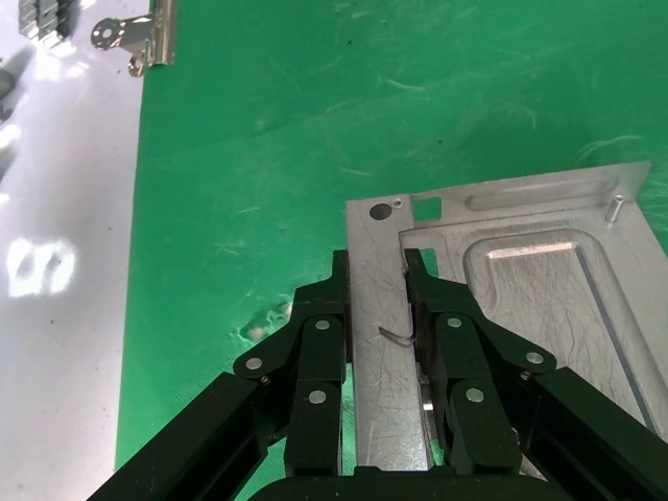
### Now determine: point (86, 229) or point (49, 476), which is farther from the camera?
point (86, 229)

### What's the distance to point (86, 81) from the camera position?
49.6 cm

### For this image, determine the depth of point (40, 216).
46.2 cm

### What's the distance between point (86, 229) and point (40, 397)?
15.3 cm

